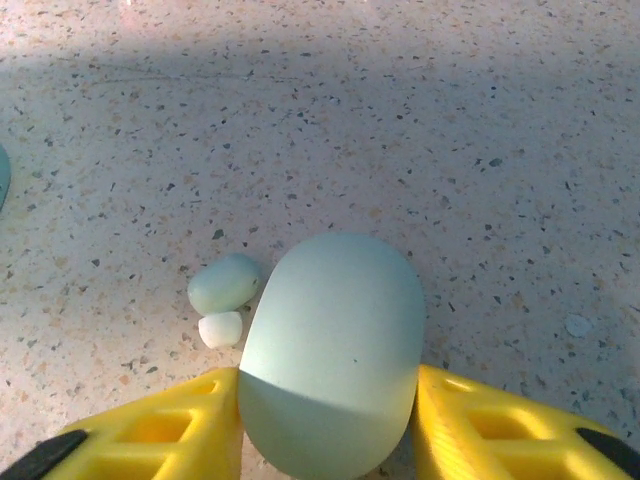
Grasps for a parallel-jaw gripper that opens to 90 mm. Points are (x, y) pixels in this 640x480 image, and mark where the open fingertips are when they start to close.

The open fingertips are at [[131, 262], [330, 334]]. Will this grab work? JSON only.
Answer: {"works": true}

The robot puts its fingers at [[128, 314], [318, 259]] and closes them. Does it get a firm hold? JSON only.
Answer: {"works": true}

